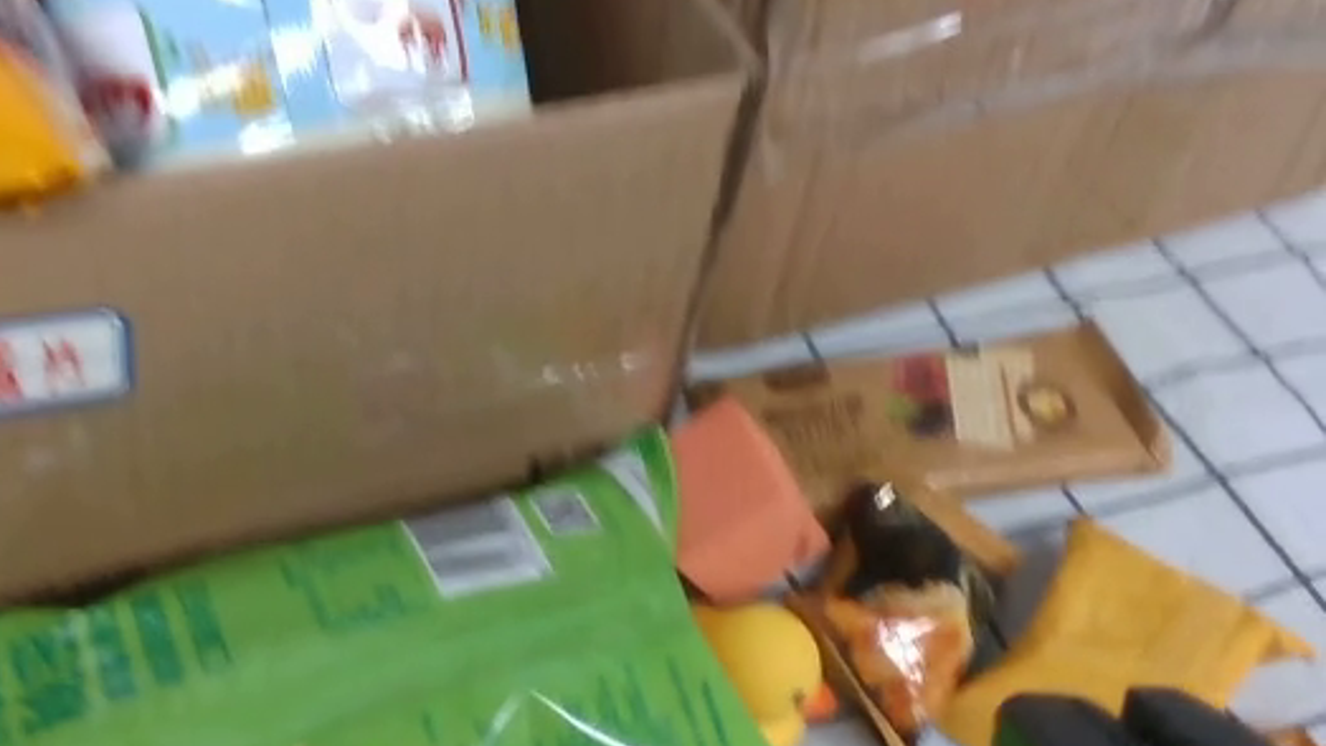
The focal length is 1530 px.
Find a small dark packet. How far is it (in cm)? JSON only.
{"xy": [906, 595], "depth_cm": 40.9}
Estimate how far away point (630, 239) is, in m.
0.35
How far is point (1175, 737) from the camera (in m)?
0.10
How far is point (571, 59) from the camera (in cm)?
42.3
